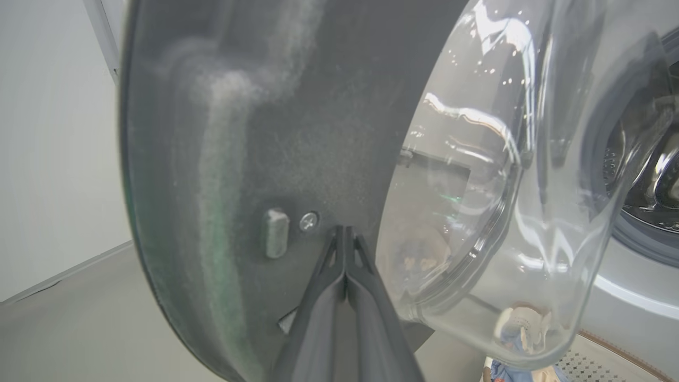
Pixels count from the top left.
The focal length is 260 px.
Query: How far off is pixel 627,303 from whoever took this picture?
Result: Depth: 375 mm.
